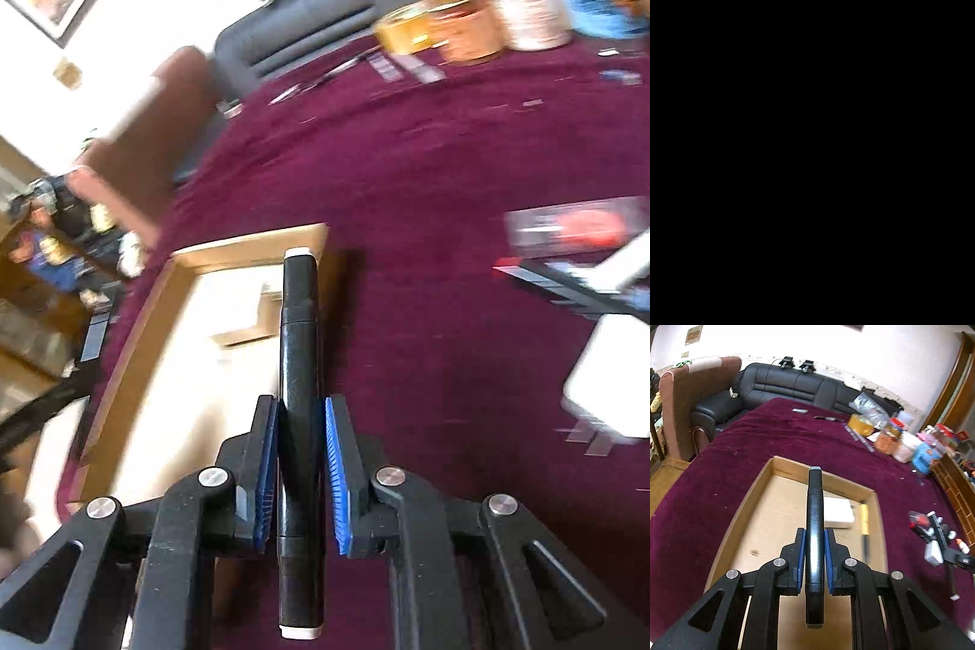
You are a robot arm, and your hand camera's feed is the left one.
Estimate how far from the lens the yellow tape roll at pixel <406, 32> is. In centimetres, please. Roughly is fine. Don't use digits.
thirty-eight centimetres
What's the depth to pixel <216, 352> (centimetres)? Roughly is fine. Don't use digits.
thirty-one centimetres
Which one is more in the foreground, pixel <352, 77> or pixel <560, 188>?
pixel <560, 188>
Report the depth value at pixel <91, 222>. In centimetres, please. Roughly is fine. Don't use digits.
one hundred fifty-seven centimetres
